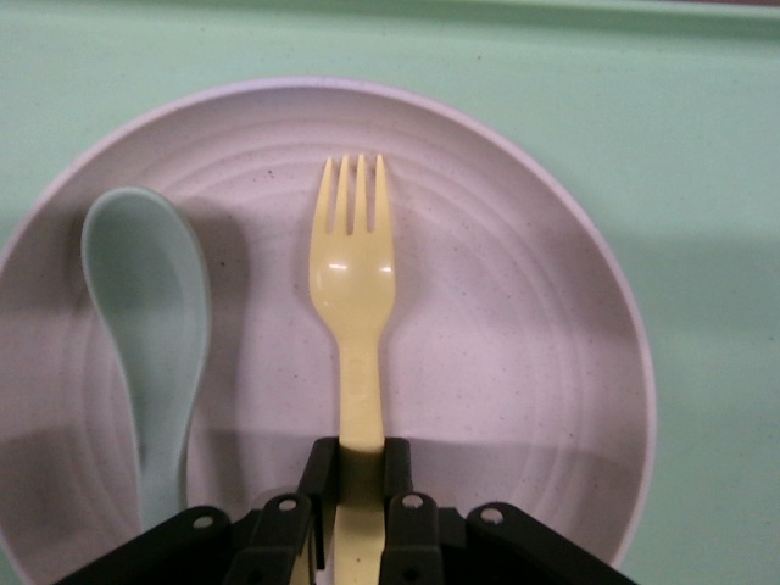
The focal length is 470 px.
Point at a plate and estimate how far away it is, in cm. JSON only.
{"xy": [512, 366], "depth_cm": 15.9}
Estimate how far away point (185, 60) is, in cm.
15.1
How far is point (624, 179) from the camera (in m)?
0.153
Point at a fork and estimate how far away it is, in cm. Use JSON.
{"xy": [351, 280], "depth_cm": 14.5}
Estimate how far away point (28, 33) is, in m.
0.150
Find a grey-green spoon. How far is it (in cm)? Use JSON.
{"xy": [146, 306], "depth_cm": 15.0}
